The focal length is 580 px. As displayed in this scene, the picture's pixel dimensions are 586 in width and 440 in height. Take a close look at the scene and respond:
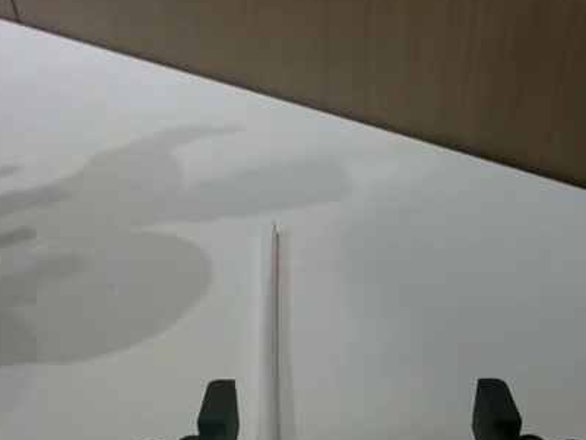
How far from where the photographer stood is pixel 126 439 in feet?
0.720

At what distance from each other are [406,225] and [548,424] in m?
0.140

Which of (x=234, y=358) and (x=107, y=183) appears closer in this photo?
(x=234, y=358)

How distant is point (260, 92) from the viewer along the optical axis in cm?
49.1

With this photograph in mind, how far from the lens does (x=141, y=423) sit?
22.5 cm

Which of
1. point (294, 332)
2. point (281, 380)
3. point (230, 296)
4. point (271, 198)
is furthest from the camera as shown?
point (271, 198)

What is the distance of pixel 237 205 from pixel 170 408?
0.484 feet

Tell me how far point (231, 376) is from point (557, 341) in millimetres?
148

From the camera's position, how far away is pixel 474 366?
9.58 inches

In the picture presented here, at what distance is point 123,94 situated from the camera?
0.493 metres

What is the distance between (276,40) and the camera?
452 mm

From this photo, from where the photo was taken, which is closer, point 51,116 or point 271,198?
point 271,198

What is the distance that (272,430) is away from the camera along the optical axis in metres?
0.221

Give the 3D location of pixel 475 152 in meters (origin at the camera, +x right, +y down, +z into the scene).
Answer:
(0.125, -0.046, 0.392)

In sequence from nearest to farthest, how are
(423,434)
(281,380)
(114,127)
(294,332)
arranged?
(423,434), (281,380), (294,332), (114,127)

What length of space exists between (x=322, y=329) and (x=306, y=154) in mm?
165

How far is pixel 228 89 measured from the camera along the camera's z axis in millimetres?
494

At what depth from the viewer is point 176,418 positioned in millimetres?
227

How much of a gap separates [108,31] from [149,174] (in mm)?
257

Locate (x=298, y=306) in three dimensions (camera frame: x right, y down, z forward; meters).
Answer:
(0.003, 0.042, 0.277)

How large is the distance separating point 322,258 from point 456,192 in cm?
10.4

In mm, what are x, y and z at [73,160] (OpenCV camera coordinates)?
(-149, -40, 402)

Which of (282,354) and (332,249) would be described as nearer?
(282,354)
